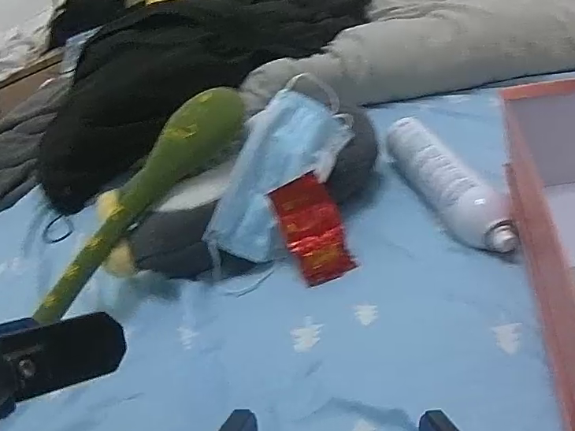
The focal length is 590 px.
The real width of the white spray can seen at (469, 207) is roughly 2.1 inches.
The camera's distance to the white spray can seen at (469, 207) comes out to 20.7 inches.
